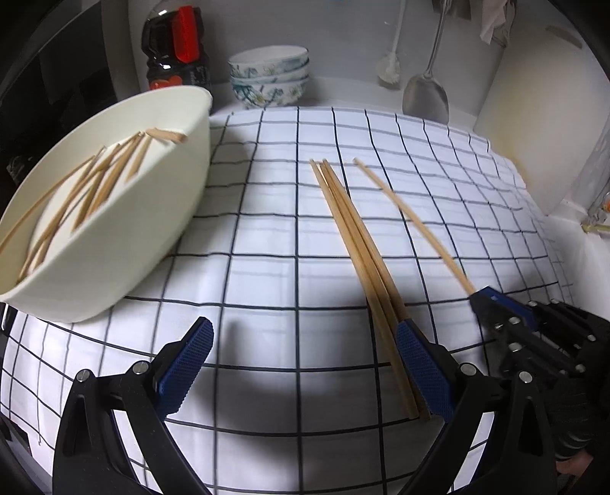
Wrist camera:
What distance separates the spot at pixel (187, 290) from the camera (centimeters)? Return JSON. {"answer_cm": 14.4}
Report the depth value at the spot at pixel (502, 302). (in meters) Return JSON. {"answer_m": 0.124}
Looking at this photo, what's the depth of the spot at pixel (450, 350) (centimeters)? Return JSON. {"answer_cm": 13.0}
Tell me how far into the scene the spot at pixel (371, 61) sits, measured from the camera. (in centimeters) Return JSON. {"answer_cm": 30.1}
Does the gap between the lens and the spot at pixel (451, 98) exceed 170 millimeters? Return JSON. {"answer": true}
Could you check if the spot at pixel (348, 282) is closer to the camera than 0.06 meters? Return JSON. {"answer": false}
